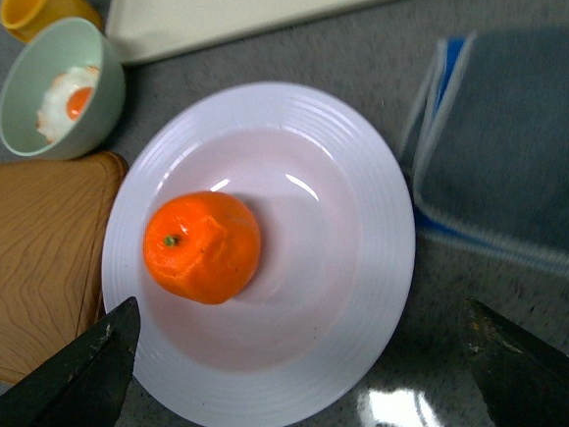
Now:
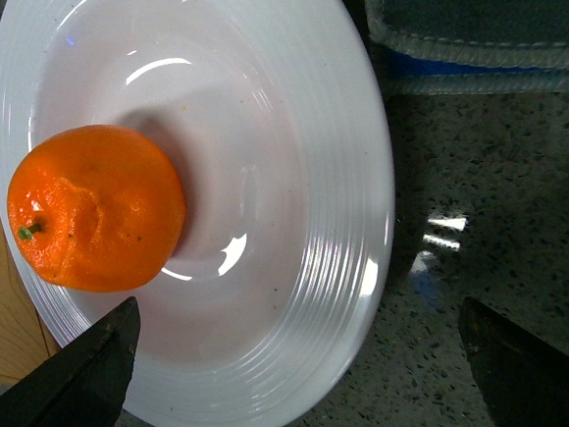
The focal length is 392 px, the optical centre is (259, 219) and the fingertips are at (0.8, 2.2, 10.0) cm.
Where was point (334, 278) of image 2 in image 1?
[359, 329]
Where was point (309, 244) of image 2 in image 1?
[348, 305]
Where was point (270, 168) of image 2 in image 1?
[327, 256]
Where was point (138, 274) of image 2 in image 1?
[221, 294]
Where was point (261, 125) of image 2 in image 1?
[331, 229]
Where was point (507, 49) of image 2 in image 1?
[475, 229]
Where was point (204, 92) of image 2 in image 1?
[296, 199]
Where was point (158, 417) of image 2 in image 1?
[188, 409]
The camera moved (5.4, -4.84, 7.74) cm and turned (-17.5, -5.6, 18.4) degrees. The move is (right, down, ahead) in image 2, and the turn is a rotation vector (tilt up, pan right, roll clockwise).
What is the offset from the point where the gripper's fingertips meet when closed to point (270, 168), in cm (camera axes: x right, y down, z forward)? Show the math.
Same point in image 1: (327, 256)
Lens distortion: small
With the camera's turn undone = (327, 256) rotated by (17.5, 5.6, -18.4) degrees = (358, 105)
Shift in x = 358 - 270 = 88 px
Pixels from centre = 358 - 259 = 99 px
Depth = (focal length * move right - pixels from centre * move ahead) / shift = (392 * 5.4 - 99 * 7.74) / 88 = (2116.8 - 766.26) / 88 = 1350.54 / 88 = 15.3 cm
Right of the camera = (x - centre x) * depth / focal length = (270 - 259) * 15.3 / 392 = 0.4 cm
Down from the camera = (y - centre y) * depth / focal length = (168 - 219) * 15.3 / 392 = -2.0 cm
From the fingertips = (right, down, depth) - fingertips = (0.4, -2.0, 15.3) - (0.8, 2.2, 10.0) = (-0.4, -4.2, 5.3) cm
Would closing now pinch that exact spot? no
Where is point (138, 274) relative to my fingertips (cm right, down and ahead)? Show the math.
Same point in image 1: (221, 294)
Lens distortion: small
With the camera's turn undone = (221, 294) rotated by (17.5, 5.6, -18.4) degrees = (265, 177)
Shift in x = 265 - 138 = 127 px
Pixels from centre = 265 - 259 = 6 px
Depth = (focal length * move right - pixels from centre * move ahead) / shift = (392 * 5.4 - 6 * 7.74) / 127 = (2116.8 - 46.44) / 127 = 2070.36 / 127 = 16.3 cm
Right of the camera = (x - centre x) * depth / focal length = (138 - 259) * 16.3 / 392 = -5.0 cm
Down from the camera = (y - centre y) * depth / focal length = (274 - 219) * 16.3 / 392 = 2.3 cm
From the fingertips = (right, down, depth) - fingertips = (-5.0, 2.3, 16.3) - (0.8, 2.2, 10.0) = (-5.8, 0.1, 6.3) cm
Would closing now pinch that exact spot? no
